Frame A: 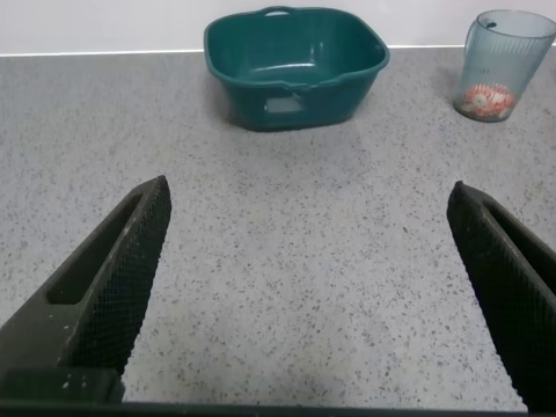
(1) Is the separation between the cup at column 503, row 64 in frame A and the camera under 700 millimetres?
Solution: yes
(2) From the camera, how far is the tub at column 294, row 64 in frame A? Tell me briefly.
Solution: It's about 556 millimetres away.
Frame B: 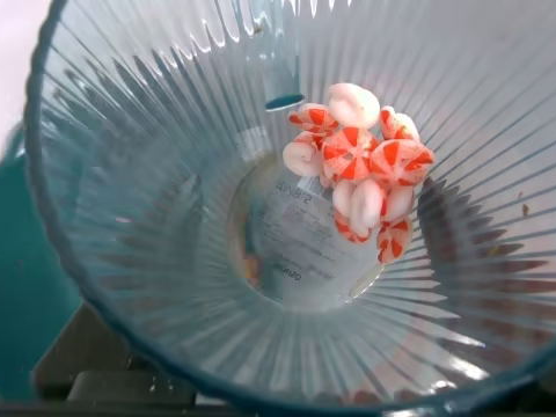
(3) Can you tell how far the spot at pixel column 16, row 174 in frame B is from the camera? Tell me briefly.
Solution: It's roughly 273 millimetres from the lens.
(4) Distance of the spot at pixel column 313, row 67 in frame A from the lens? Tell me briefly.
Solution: Approximately 556 millimetres.
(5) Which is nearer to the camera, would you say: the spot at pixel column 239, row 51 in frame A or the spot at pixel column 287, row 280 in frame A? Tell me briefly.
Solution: The spot at pixel column 287, row 280 in frame A, it seems.
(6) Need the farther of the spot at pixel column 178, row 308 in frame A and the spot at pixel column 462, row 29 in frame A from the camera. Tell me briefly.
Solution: The spot at pixel column 462, row 29 in frame A, I'd say.
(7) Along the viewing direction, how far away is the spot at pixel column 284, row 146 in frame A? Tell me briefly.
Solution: Estimated at 435 millimetres.
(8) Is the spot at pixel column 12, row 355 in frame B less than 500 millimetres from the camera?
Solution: yes
